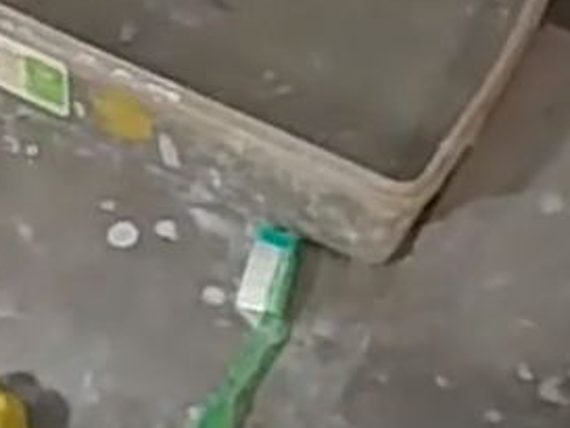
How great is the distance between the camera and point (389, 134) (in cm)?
60.8

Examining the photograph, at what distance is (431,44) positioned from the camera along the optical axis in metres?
0.635

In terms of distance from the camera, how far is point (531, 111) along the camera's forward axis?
0.606 m

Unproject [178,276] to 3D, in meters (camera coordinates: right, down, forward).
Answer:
(-0.041, 0.024, 0.584)

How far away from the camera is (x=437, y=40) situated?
25.06 inches

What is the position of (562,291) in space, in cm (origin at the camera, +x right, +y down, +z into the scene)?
(10.2, 2.8, 57.1)

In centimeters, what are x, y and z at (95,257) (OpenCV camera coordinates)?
(-7.4, 1.7, 58.5)

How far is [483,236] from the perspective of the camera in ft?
1.895

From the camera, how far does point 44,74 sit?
1.913 ft

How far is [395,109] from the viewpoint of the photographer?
2.017 ft

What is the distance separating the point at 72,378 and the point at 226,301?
66mm

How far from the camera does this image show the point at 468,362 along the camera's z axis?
1.810 ft

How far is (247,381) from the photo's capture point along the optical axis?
55.8 cm
